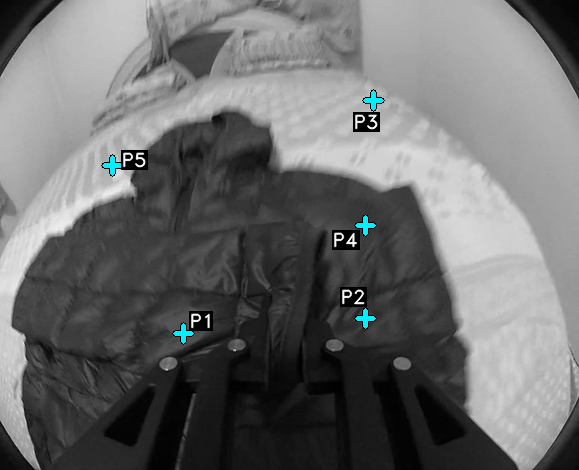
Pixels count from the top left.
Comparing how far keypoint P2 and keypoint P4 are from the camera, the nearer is keypoint P2.
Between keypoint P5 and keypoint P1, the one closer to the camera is keypoint P1.
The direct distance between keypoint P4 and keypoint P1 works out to 17.1 cm.
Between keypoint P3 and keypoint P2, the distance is 57.7 cm.
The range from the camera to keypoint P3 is 46.1 cm.
